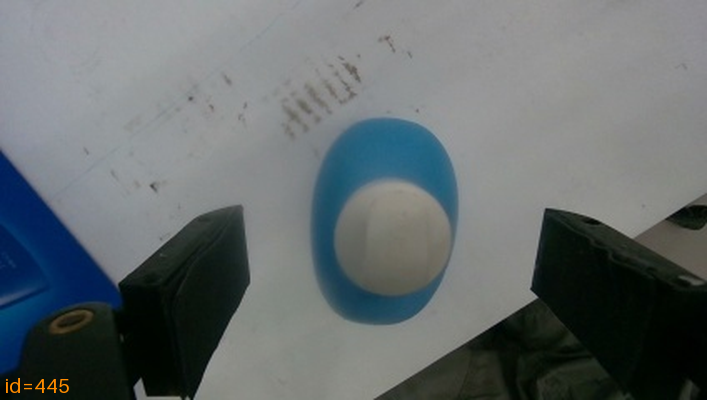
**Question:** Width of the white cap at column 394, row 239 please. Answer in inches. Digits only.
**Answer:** 1.3

